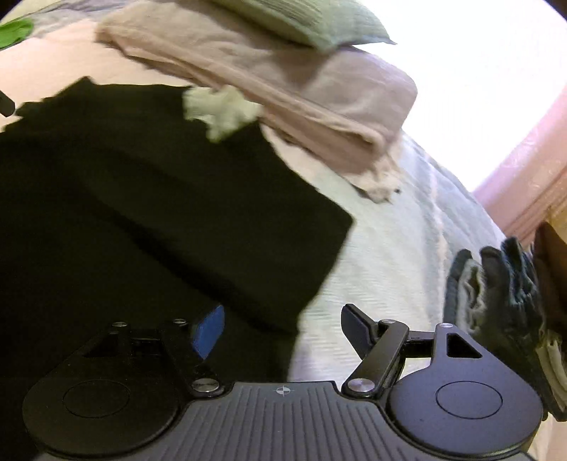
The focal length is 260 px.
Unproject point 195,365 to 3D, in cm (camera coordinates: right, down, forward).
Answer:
(-2.2, 3.4, 6.7)

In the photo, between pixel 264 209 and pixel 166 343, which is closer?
pixel 166 343

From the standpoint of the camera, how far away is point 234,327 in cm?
16.2

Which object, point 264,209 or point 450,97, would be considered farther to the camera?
point 450,97

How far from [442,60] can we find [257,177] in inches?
55.98

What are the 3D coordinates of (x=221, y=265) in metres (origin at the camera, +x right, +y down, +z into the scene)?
(-0.037, 0.014, 0.179)

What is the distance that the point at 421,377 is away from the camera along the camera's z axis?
5.5cm

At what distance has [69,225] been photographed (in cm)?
14.3

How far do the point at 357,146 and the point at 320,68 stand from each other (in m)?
0.142

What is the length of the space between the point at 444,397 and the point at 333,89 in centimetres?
40.0

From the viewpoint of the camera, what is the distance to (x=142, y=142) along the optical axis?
0.665 feet

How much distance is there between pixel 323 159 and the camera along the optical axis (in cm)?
35.7

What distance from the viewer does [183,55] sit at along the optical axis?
13.18 inches

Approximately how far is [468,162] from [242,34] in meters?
1.411

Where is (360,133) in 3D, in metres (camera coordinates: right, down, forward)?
(0.120, -0.156, 0.332)

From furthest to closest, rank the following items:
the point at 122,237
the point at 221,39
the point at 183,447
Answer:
the point at 221,39 > the point at 122,237 > the point at 183,447

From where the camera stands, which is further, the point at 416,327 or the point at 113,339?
the point at 416,327

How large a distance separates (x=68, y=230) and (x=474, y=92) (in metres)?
1.638

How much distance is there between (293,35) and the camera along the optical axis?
0.316 meters

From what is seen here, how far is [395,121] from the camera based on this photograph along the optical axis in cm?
34.7

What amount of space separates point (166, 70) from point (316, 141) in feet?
0.951

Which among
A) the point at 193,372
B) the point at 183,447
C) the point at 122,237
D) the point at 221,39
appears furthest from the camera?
the point at 221,39

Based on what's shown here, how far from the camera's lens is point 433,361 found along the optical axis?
0.062 m
